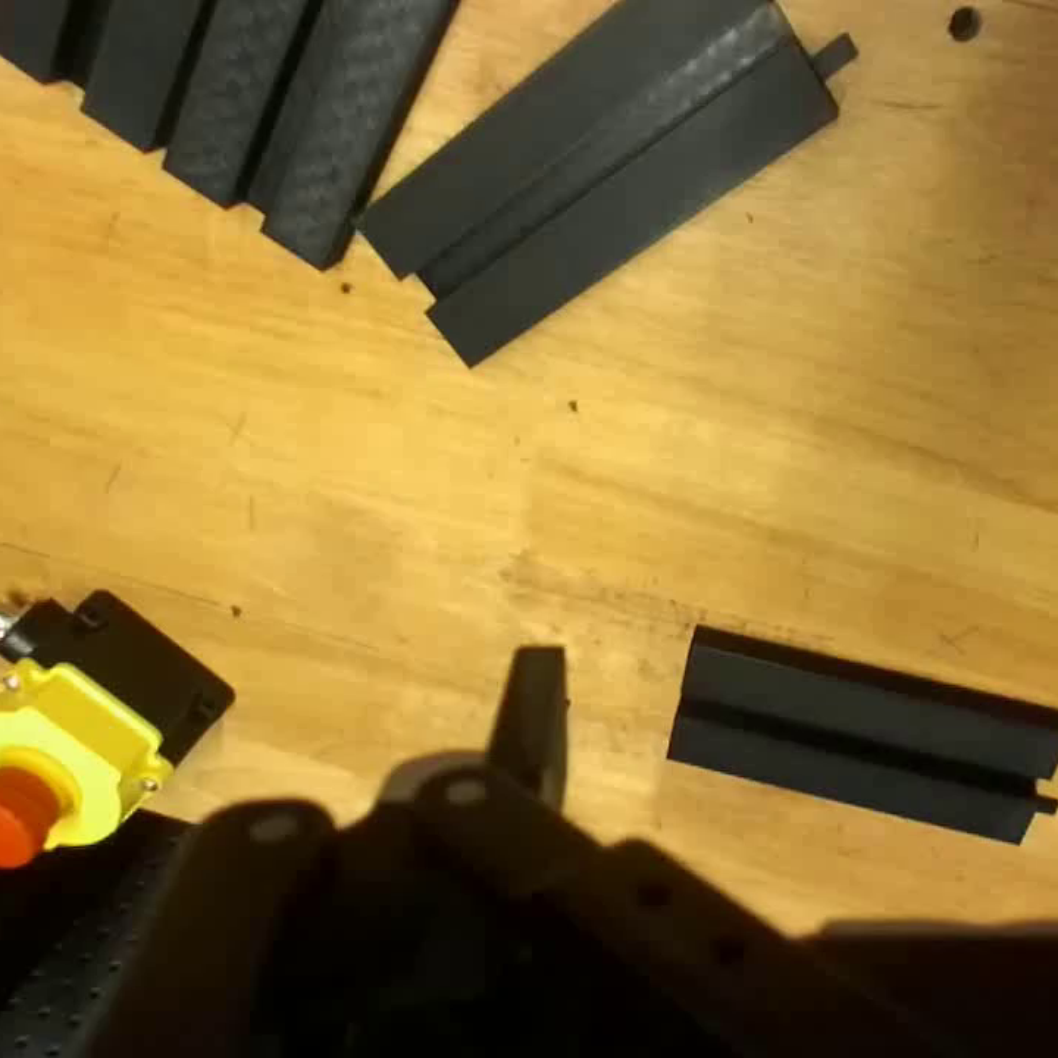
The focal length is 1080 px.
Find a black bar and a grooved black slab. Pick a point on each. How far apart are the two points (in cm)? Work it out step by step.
Black bar: at (150, 100), depth ≈ 35.6 cm
Grooved black slab: at (268, 56), depth ≈ 34.1 cm
Difference across the image ≈ 4.5 cm
Depth difference = 35.6 − 34.1 = 1.5 cm
Straight-line distance = √(difference across the image² + depth difference²) = √(4.5² + 1.5²) = 4.7 cm
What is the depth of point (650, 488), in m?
0.412
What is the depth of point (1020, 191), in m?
0.336
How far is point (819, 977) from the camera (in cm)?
8.0
